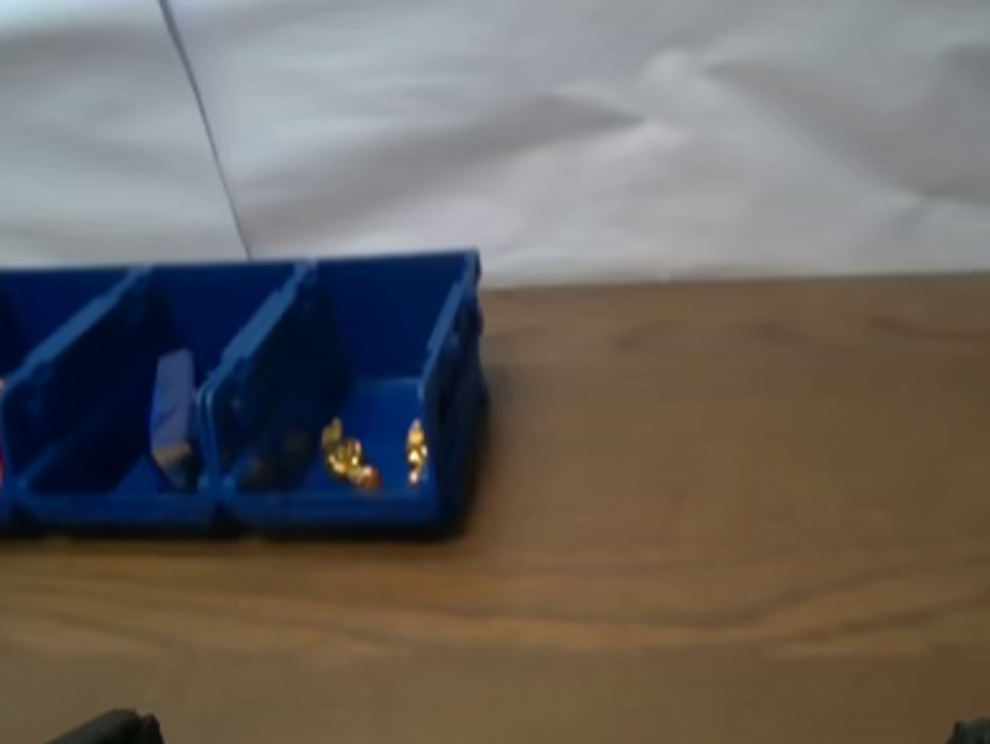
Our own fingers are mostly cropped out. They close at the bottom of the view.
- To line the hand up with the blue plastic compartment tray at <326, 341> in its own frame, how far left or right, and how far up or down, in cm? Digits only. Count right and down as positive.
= (-14.0, 8.8)
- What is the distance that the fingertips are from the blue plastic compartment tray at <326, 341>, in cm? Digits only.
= 40.7
